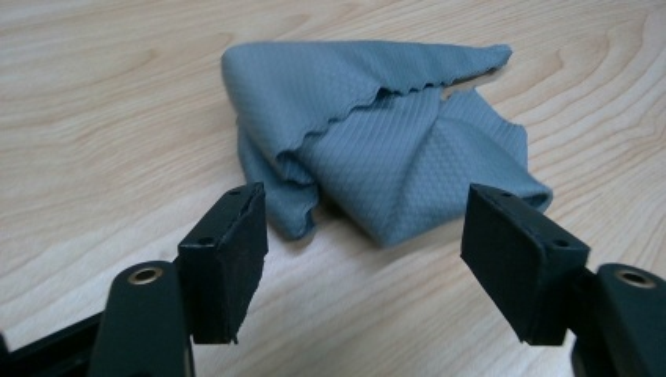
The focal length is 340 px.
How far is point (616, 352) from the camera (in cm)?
5.1
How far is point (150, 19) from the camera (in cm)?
19.6
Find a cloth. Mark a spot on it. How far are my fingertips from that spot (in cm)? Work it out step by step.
Where the fingertips would meet: pixel (362, 211), depth ≈ 11.4 cm
Cloth: pixel (377, 142), depth ≈ 12.8 cm
Ahead = object depth - fingertip depth = 12.8 - 11.4 = 1.4 cm
Right of the fingertips ≈ 0.7 cm
Down from the fingertips ≈ -2.5 cm
Distance = √(ahead² + right² + down²) = √(1.4² + 0.7² + (-2.5)²) = 2.9 cm
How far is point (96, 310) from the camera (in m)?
0.113
